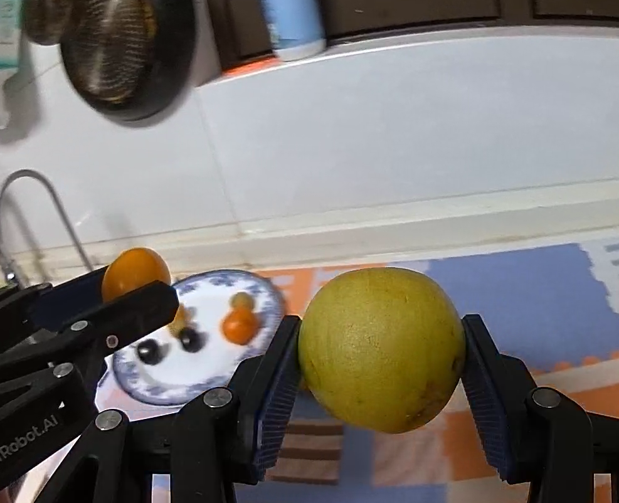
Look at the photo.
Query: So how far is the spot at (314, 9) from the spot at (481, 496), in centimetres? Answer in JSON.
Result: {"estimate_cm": 47.2}
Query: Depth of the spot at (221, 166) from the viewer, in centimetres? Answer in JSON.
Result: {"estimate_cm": 46.9}
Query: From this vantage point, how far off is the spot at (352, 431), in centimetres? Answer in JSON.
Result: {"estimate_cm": 28.2}
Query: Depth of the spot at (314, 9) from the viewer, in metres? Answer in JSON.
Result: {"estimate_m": 0.362}
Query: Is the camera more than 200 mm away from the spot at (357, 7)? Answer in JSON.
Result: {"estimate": true}
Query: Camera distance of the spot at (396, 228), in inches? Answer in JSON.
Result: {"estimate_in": 17.8}
